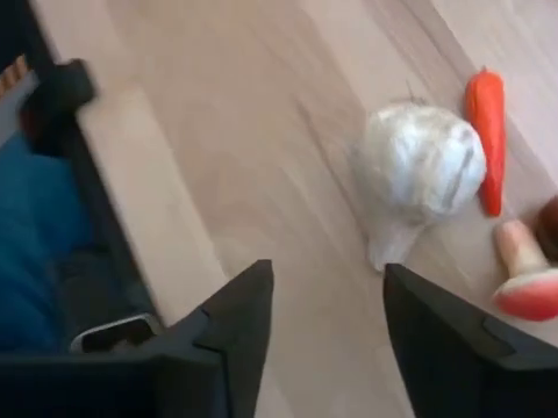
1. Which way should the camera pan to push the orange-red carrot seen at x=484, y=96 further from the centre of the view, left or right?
Left
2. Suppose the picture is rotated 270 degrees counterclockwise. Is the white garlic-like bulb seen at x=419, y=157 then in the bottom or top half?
Bottom
